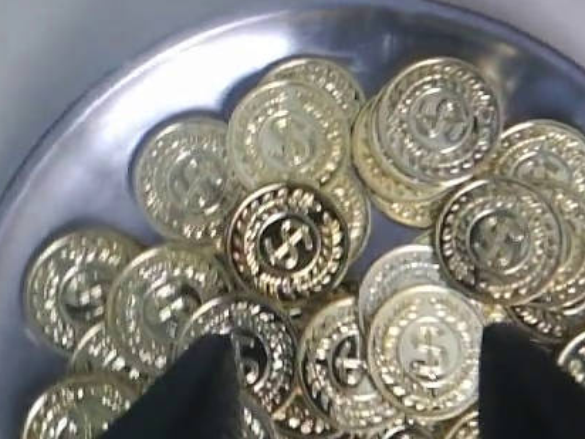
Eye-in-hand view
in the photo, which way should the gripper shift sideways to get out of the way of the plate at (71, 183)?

right

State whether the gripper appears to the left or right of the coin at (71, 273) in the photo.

right

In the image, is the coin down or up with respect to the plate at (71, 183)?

down

